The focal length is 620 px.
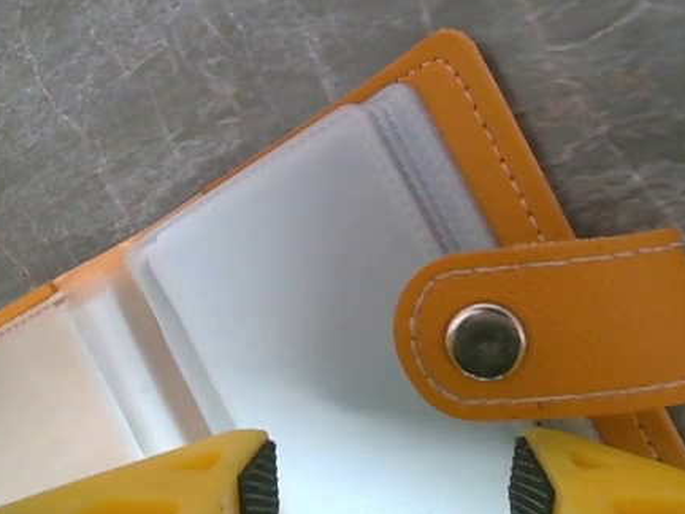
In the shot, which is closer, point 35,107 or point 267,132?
point 267,132

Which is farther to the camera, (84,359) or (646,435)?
(84,359)

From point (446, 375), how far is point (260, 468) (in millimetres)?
28

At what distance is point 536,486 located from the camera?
0.079 m

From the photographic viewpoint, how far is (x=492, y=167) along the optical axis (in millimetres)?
92

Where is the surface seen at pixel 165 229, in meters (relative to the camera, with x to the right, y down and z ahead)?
(-0.033, -0.005, 0.117)

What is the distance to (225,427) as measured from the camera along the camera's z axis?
0.120 m

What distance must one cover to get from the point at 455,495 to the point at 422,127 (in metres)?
0.061

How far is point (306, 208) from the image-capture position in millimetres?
103

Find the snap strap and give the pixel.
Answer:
[560,324]

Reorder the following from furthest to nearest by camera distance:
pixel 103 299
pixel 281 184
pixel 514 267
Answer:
1. pixel 103 299
2. pixel 281 184
3. pixel 514 267

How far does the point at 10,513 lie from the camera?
70 mm

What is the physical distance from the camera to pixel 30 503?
7.2 centimetres

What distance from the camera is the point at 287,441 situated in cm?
11.4

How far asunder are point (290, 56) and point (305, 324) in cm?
4.7

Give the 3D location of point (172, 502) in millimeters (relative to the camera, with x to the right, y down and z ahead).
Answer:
(-19, 27, 72)

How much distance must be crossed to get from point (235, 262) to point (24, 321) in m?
0.058

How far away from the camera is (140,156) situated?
0.131 metres
